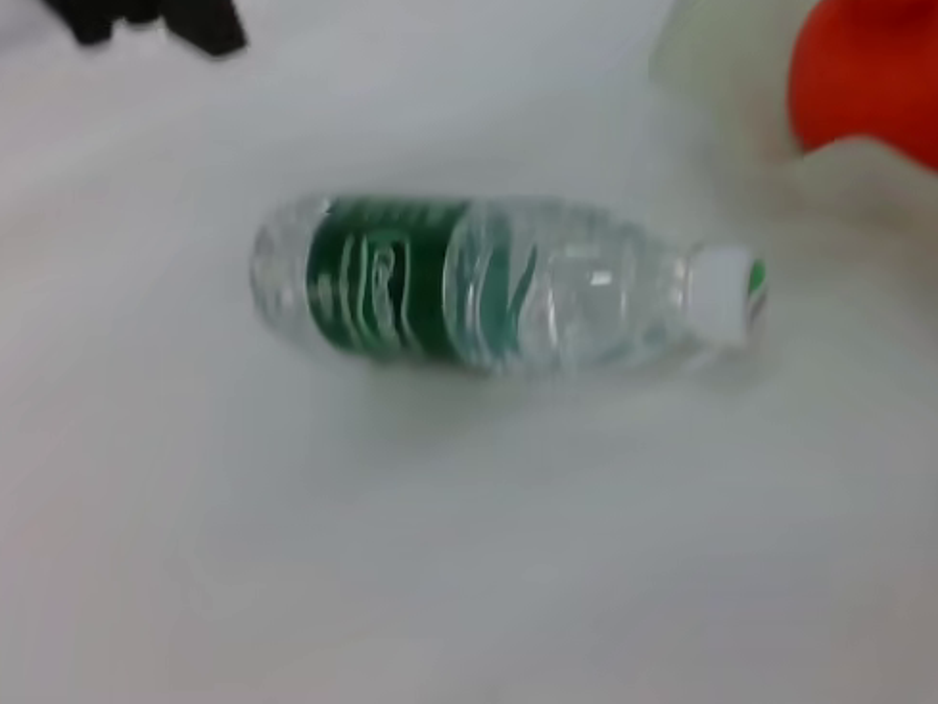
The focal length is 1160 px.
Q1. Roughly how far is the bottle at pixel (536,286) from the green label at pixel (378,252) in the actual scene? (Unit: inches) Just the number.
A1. 2.2

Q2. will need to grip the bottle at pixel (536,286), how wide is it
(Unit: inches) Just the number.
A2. 2.2

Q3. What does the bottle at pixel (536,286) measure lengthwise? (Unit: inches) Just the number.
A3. 7.0

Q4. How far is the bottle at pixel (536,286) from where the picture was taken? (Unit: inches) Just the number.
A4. 14.6

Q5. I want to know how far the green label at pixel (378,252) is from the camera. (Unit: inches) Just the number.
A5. 15.1

